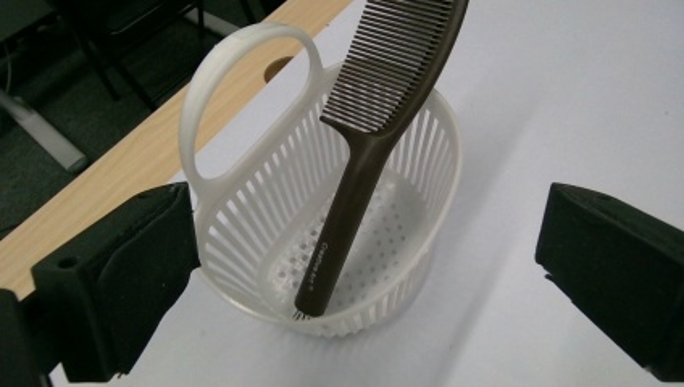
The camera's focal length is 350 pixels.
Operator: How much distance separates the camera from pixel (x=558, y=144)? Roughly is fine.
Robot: approximately 26 centimeters
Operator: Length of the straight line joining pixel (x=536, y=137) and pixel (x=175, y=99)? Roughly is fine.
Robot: approximately 34 centimeters
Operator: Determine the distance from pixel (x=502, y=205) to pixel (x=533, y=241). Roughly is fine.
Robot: approximately 3 centimeters
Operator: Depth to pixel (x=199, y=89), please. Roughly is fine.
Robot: approximately 13 centimeters
